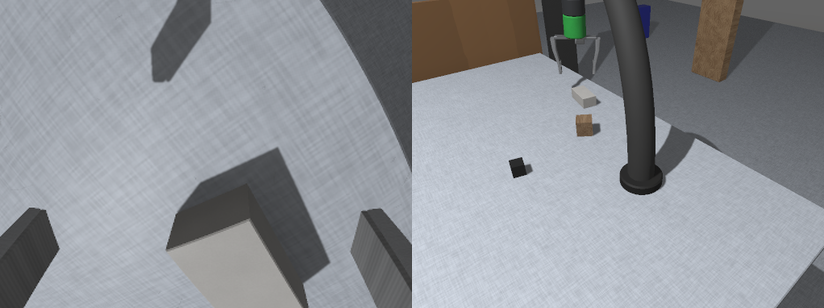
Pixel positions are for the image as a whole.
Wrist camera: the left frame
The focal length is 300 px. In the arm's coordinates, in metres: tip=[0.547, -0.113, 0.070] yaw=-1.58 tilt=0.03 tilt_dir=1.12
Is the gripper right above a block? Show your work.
Block: at (239, 264)
Spot straight below the gripper: (212, 152)
Offset right in the picture ≈ 0.013 m
Offset up in the picture ≈ -0.042 m
Picture right, in the arm's axes = (cos(yaw), sin(yaw)) = (cos(-1.58), sin(-1.58)) = (-0.009, -1.000)
Picture up, in the arm's axes = (-sin(yaw), cos(yaw)) = (1.000, -0.009)
Move = offset right × picture right + offset up × picture up = 0.013 × (-0.009, -1.000) + (-0.042) × (1.000, -0.009) = (-0.042, -0.013) m
Target = tip + move = (0.547, -0.113) + (-0.042, -0.013) = (0.505, -0.126) m
Distance to move = √((-0.042)² + (-0.013)²) = 0.044 m
Lined up (within 0.02 m)? 0.044 ≥ 0.02, so no
